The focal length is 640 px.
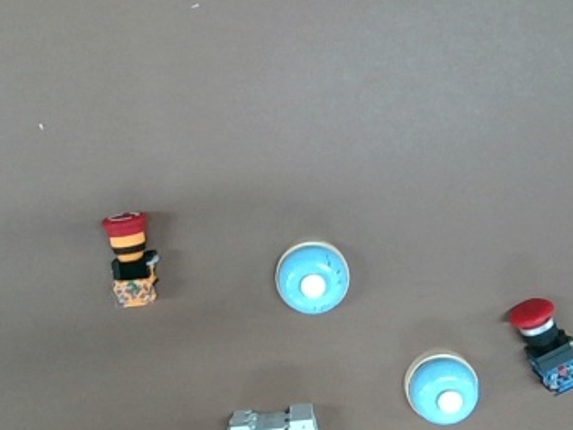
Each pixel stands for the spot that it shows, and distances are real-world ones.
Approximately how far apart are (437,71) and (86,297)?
0.36 metres

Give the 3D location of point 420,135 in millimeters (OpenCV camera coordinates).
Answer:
(113, -66, 545)

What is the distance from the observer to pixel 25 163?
55.4 centimetres

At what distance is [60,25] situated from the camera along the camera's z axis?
53.9 cm

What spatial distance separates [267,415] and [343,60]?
0.32 m

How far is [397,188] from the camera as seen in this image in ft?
1.81

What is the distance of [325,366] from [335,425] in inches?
2.31

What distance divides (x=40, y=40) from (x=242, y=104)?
0.586 feet

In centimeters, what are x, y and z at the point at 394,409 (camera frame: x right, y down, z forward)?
(9.9, 17.9, 57.7)

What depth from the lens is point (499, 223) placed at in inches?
21.78

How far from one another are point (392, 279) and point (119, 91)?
28.6 cm

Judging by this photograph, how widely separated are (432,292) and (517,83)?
19.0 cm

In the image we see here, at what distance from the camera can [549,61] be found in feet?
1.76

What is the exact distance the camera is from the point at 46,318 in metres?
0.57

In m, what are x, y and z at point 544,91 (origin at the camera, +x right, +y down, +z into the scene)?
(0.215, -0.102, 0.539)

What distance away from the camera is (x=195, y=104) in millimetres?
546

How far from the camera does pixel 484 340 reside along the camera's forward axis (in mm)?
567

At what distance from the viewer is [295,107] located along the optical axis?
21.45 inches

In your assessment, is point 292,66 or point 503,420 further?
point 503,420
